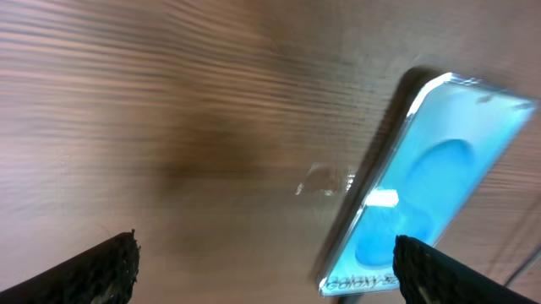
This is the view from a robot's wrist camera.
the point at column 408, row 114–the point at column 105, row 80 distance (centimeters): 11.9
camera distance the point at column 472, row 161 minus the point at column 77, row 221 (centimeters): 3.4
3D dist the point at column 472, row 161 to the point at column 77, row 221 (centimeters): 19.2
depth at the point at column 105, row 80 (centimeters): 8.8
distance from camera to the point at column 400, row 28 (centimeters): 10.6
the point at column 461, row 195/the point at column 408, row 114 farther from lens: point at column 461, row 195
3D dist the point at column 139, row 224 to the point at column 461, row 195 (centimeters): 17.6
depth at the point at column 139, row 224 (centimeters): 12.1
